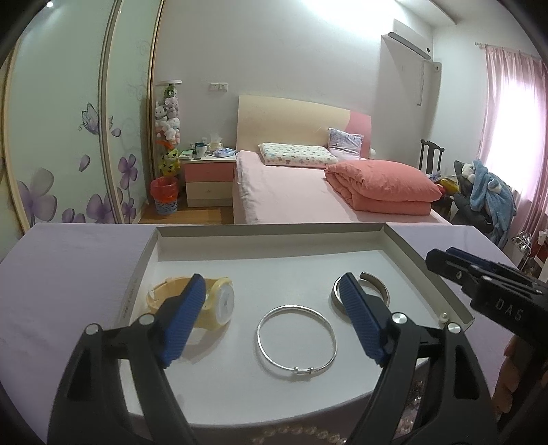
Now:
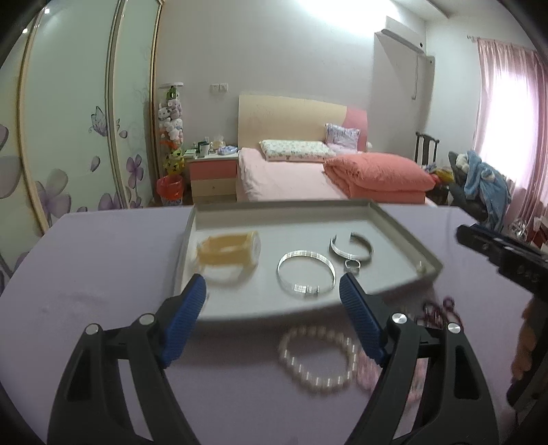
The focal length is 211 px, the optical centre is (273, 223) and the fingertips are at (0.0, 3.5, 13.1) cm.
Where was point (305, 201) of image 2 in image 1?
[301, 226]
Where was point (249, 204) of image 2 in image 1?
[228, 230]
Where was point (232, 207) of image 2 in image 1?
[205, 233]
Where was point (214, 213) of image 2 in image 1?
[182, 239]
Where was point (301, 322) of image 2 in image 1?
[281, 423]
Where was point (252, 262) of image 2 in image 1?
[221, 322]
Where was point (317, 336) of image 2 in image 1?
[304, 434]
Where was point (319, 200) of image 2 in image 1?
[319, 223]
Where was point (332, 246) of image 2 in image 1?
[335, 295]
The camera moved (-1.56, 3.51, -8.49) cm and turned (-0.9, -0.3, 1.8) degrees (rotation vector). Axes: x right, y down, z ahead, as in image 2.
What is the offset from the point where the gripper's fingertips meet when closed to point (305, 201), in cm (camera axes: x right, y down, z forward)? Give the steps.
Match in image 1: (301, 226)
Lens distortion: small
Corrected for the turn = (301, 226) rotated by (0.9, 0.3, -1.8) degrees = (302, 222)
Shift in y = 222 - 201 = 21 px
Pixels from centre = 222 - 223 = -1 px
Depth = (focal length * move down - pixels from centre * move ahead) / shift = (211 * 3.51 - (-1) * (-8.49)) / 21 = (740.61 - 8.49) / 21 = 732.12 / 21 = 34.9 cm
Right of the camera = (x - centre x) * depth / focal length = (305 - 273) * 34.9 / 211 = 5.3 cm
Down from the camera = (y - centre y) * depth / focal length = (201 - 223) * 34.9 / 211 = -3.6 cm
From the fingertips = (right, down, depth) - fingertips = (5.3, -3.6, 34.9) - (0.0, 3.5, 13.1) = (5.3, -7.1, 21.8) cm
Between the fingers? no
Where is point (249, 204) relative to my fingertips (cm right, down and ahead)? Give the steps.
Match in image 1: (228, 230)
Lens distortion: small
Corrected for the turn = (228, 230) rotated by (0.9, 0.3, -1.8) degrees = (229, 228)
Shift in y = 228 - 204 = 24 px
Pixels from centre = 228 - 223 = 5 px
Depth = (focal length * move down - pixels from centre * move ahead) / shift = (211 * 3.51 - 5 * (-8.49)) / 24 = (740.61 - (-42.45)) / 24 = 783.06 / 24 = 32.6 cm
Right of the camera = (x - centre x) * depth / focal length = (249 - 273) * 32.6 / 211 = -3.7 cm
Down from the camera = (y - centre y) * depth / focal length = (204 - 223) * 32.6 / 211 = -2.9 cm
From the fingertips = (right, down, depth) - fingertips = (-3.7, -2.9, 32.6) - (0.0, 3.5, 13.1) = (-3.7, -6.4, 19.5) cm
Between the fingers? no
